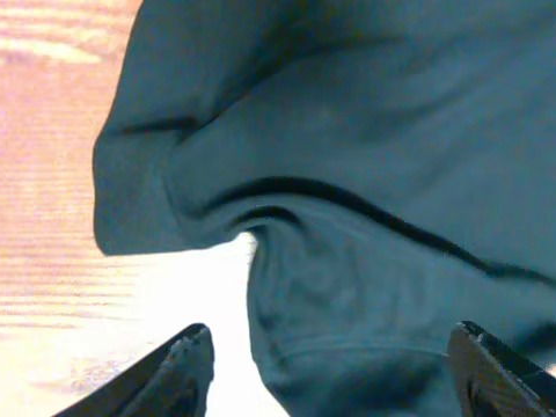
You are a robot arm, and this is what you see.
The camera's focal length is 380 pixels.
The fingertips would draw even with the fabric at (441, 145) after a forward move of 20 cm.
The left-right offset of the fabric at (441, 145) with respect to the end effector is 8 cm to the right.
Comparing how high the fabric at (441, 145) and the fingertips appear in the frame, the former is higher.
